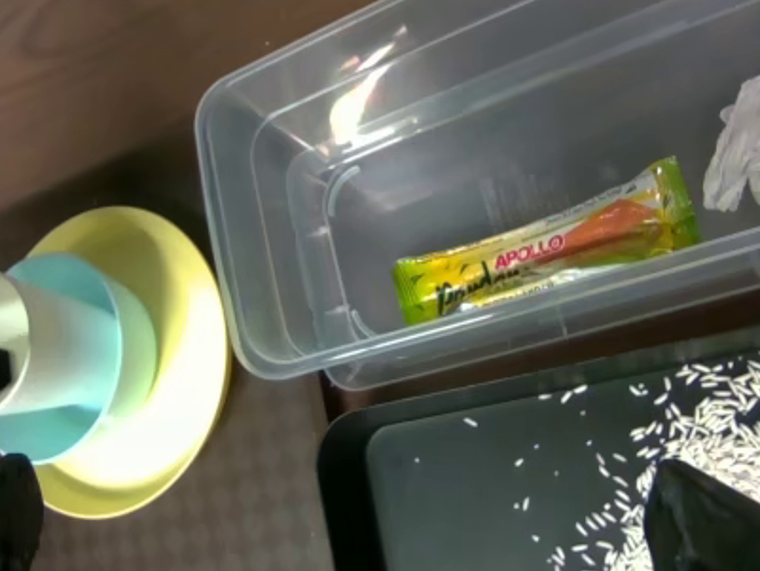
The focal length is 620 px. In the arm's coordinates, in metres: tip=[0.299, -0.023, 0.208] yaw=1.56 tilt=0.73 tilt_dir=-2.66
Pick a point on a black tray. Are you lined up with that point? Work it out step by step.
Black tray: at (444, 566)
Going straight down, the gripper lands at: (515, 442)
Error right in the picture ≈ -0.036 m
Error up in the picture ≈ -0.058 m
Picture right, in the arm's axes = (cos(yaw), sin(yaw)) = (cos(1.56), sin(1.56)) = (0.011, 1.000)
Picture up, in the arm's axes = (-sin(yaw), cos(yaw)) = (-1.000, 0.011)
Move = error right · picture right + error up · picture up = -0.036 · (0.011, 1.000) + (-0.058) · (-1.000, 0.011) = (0.058, -0.037) m
Goal = tip + move = (0.299, -0.023) + (0.058, -0.037) = (0.357, -0.060) m
Distance to move = √(0.058² + (-0.037)²) = 0.069 m
Lined up (within 0.02 m)? 0.069 ≥ 0.02, so no
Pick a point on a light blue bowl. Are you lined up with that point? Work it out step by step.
Light blue bowl: at (44, 433)
Going straight down, the gripper lands at: (515, 442)
Error right in the picture ≈ -0.255 m
Error up in the picture ≈ 0.000 m
Picture right, in the arm's axes = (cos(yaw), sin(yaw)) = (cos(1.56), sin(1.56)) = (0.011, 1.000)
Picture up, in the arm's axes = (-sin(yaw), cos(yaw)) = (-1.000, 0.011)
Move = error right · picture right + error up · picture up = -0.255 · (0.011, 1.000) + 0.000 · (-1.000, 0.011) = (-0.003, -0.255) m
Goal = tip + move = (0.299, -0.023) + (-0.003, -0.255) = (0.296, -0.278) m
Distance to move = √((-0.003)² + (-0.255)²) = 0.255 m
Lined up (within 0.02 m)? 0.255 ≥ 0.02, so no
